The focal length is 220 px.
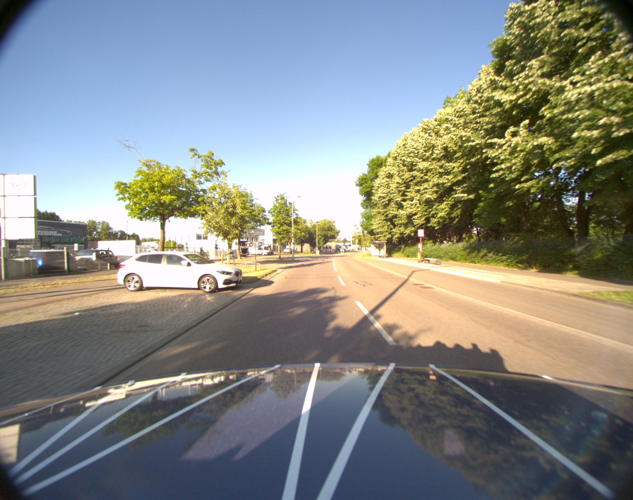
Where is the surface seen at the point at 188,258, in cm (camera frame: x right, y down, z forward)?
(-489, 22, 844)

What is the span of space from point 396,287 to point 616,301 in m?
5.93

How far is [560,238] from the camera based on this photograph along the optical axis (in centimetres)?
1218

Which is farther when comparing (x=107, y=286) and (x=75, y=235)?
(x=75, y=235)

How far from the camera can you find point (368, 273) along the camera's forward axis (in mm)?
14828

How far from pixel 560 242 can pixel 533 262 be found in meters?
1.60

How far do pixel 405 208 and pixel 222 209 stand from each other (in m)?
23.3

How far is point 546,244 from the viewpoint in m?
12.4

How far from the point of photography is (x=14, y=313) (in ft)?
19.1

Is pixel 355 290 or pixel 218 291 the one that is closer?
pixel 218 291

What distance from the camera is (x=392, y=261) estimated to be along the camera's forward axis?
23.5m

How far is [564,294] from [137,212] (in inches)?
803

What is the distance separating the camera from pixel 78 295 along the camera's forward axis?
791cm

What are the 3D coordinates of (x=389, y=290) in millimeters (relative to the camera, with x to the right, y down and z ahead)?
(2878, 1540, 8924)

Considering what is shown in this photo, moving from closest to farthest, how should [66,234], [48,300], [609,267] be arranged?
[48,300]
[609,267]
[66,234]

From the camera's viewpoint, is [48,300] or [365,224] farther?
[365,224]

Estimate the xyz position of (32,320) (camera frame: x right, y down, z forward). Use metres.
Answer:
(-6.70, 1.60, 5.22)

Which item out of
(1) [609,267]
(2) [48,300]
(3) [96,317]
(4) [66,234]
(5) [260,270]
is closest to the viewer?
(3) [96,317]

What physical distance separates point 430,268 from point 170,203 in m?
17.6

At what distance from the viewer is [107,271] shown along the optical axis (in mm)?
14871

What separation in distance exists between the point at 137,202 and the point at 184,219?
281 cm

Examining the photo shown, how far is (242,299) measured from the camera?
7.71 metres

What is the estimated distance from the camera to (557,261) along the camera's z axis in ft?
38.1
